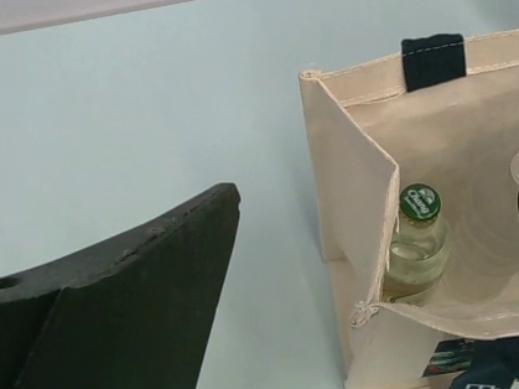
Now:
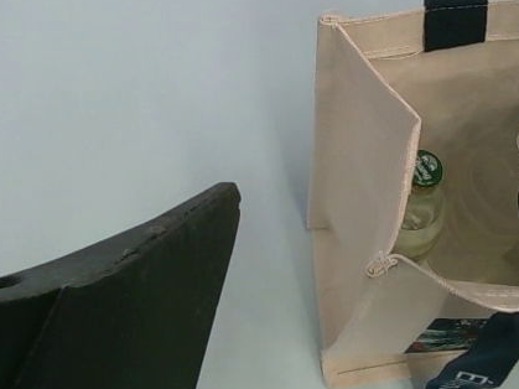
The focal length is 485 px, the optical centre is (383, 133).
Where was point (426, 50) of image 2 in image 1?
[409, 90]
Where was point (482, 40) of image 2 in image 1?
[463, 74]
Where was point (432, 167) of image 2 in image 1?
[430, 200]
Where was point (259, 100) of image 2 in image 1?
[270, 137]
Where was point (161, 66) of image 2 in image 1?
[175, 112]
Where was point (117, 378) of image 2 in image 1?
on the gripper
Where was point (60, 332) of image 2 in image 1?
on the gripper
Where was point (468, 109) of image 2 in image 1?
[463, 137]
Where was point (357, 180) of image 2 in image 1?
[355, 220]
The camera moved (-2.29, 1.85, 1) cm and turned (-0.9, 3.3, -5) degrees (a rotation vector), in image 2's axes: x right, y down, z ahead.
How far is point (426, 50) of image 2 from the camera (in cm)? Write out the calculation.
In image 1: (409, 90)
Lens distortion: small
With the camera's turn undone = (409, 90) rotated by (0.9, -3.3, 5) degrees = (385, 84)
Parallax in x = 385 - 426 = -41 px
Pixels from centre = 385 - 383 = 2 px
Depth = (focal length × move right - pixels from centre × move ahead) / parallax = (485 × (-2.29) - 2 × 1) / (-41) = (-1110.65 - 2) / (-41) = -1112.65 / (-41) = 27.1 cm
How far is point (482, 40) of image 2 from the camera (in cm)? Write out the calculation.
In image 1: (463, 74)
Lens distortion: small
With the camera's turn undone = (463, 74) rotated by (0.9, -3.3, 5) degrees = (440, 73)
Parallax in x = 440 - 482 = -42 px
Pixels from centre = 440 - 383 = 57 px
Depth = (focal length × move right - pixels from centre × move ahead) / parallax = (485 × (-2.29) - 57 × 1) / (-42) = (-1110.65 - 57) / (-42) = -1167.65 / (-42) = 27.8 cm
